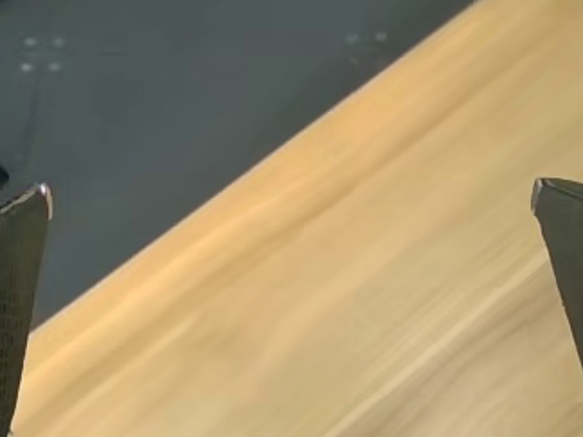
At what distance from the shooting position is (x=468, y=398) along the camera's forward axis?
10.10 inches

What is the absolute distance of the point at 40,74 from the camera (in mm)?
1004

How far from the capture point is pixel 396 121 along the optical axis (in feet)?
0.925

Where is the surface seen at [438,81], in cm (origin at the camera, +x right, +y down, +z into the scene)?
(5.8, -5.5, 28.6)

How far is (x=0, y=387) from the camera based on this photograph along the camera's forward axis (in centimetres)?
8.1

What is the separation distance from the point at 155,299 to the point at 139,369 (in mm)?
26

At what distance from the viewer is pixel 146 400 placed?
26.1 centimetres

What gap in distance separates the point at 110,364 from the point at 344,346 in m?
0.086

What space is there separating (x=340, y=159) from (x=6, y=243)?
20.5 cm

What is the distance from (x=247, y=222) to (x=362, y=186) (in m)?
0.047

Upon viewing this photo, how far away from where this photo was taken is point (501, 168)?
10.85 inches

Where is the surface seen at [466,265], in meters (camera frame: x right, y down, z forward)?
(0.063, 0.016, 0.267)

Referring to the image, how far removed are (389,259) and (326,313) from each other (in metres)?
0.031

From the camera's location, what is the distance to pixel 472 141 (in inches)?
10.97

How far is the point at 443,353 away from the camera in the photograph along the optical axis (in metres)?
0.260

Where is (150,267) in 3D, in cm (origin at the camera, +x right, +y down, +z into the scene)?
(-5.5, 1.8, 27.3)

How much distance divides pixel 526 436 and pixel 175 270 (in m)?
0.136

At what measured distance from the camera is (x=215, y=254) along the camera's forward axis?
27.3 centimetres
